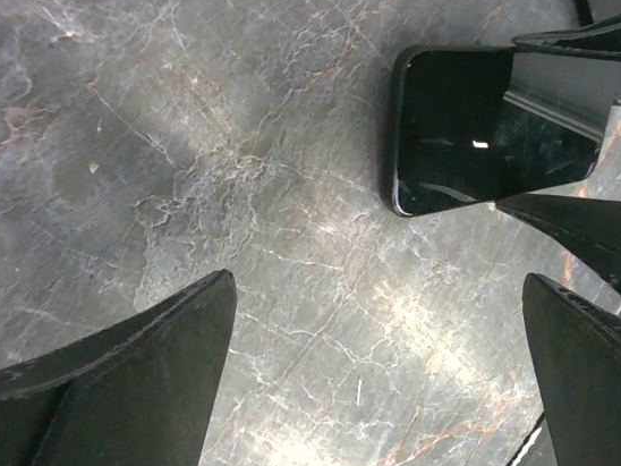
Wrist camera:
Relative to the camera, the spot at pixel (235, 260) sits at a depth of 7 inches.
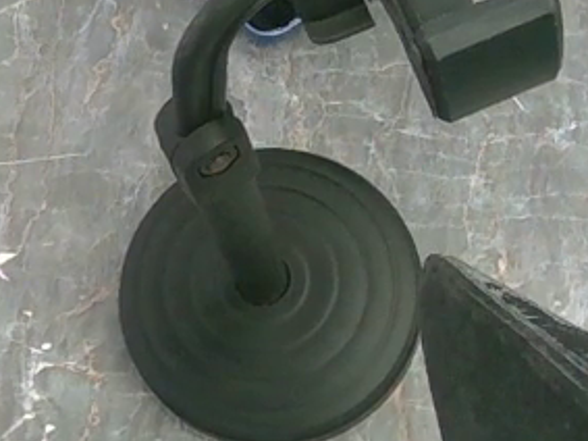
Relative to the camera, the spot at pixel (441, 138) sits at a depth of 14 inches.
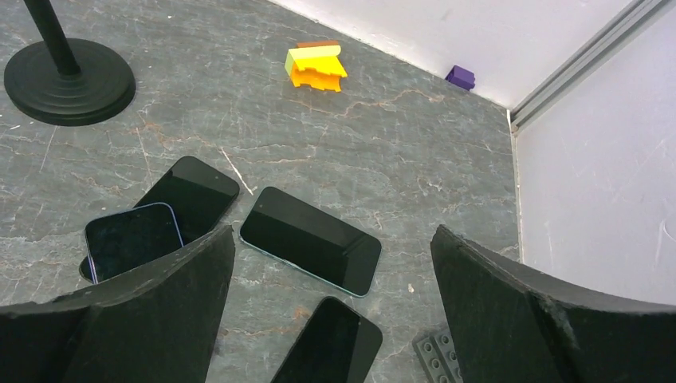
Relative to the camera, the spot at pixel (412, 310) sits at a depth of 14 inches.
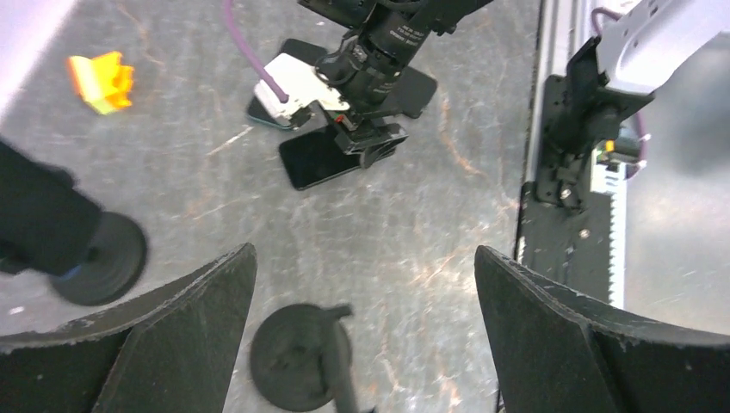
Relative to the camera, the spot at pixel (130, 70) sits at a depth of 21 inches.
